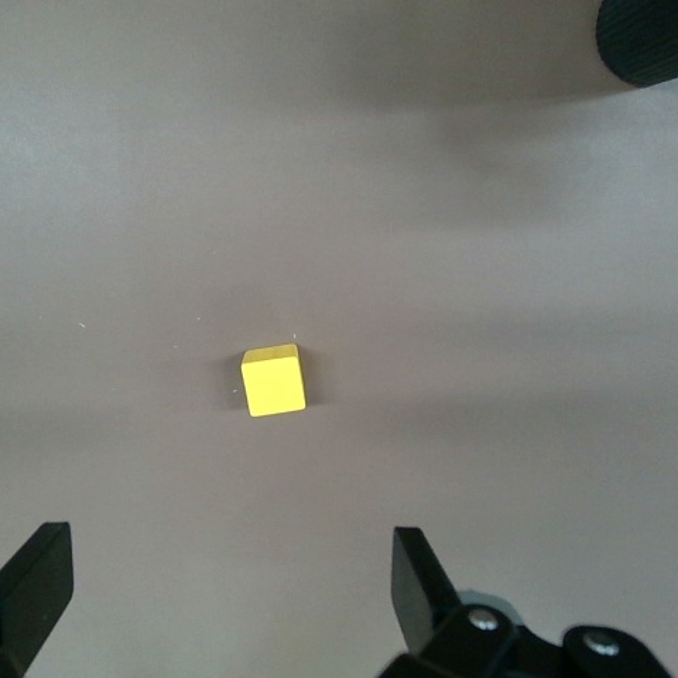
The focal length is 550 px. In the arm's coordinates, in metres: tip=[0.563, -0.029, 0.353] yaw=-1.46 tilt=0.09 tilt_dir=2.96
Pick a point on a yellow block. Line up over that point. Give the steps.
Yellow block: at (271, 370)
Where the gripper would land: (267, 328)
Offset right in the picture ≈ 0.004 m
Offset up in the picture ≈ -0.027 m
Picture right, in the arm's axes = (cos(yaw), sin(yaw)) = (cos(-1.46), sin(-1.46)) = (0.111, -0.994)
Picture up, in the arm's axes = (-sin(yaw), cos(yaw)) = (0.994, 0.111)
Move = offset right * picture right + offset up * picture up = 0.004 * (0.111, -0.994) + (-0.027) * (0.994, 0.111) = (-0.026, -0.007) m
New position = tip + move = (0.563, -0.029) + (-0.026, -0.007) = (0.537, -0.036) m
Distance to move = sqrt((-0.026)^2 + (-0.007)^2) = 0.027 m
Lined up already (within 0.02 m)? 0.027 >= 0.02, so no
